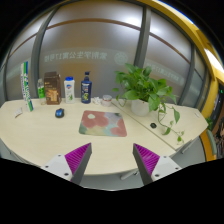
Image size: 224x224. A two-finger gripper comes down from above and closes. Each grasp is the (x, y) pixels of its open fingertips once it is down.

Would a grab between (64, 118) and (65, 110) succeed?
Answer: No

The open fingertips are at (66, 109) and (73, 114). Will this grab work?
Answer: No

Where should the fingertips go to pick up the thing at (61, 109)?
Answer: [[53, 115], [66, 112]]

